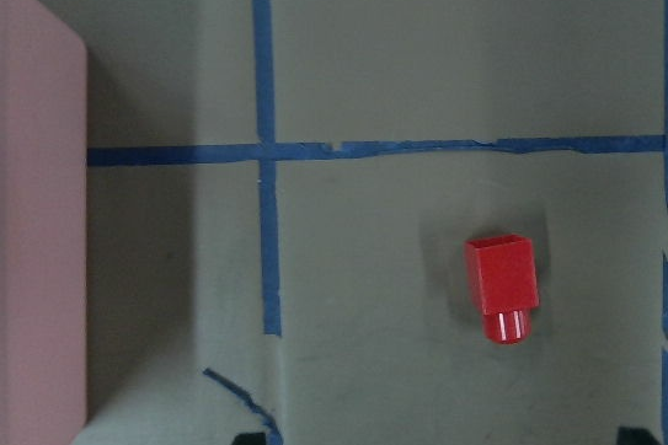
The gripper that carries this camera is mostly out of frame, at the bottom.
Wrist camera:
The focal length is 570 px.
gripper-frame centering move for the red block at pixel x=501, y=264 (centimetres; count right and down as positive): 4.3, -2.7
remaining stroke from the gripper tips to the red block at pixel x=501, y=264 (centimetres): 14.7
